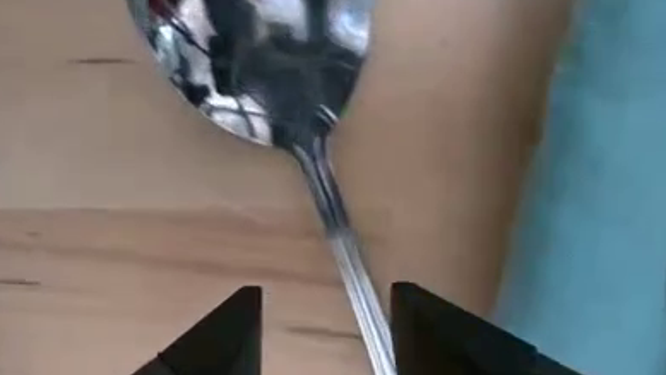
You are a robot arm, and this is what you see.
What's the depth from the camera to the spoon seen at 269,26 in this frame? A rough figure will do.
0.10 meters
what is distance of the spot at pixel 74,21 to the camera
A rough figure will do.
0.10 meters
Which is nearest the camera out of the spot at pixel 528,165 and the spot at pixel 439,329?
the spot at pixel 439,329
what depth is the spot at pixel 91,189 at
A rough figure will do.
0.12 meters
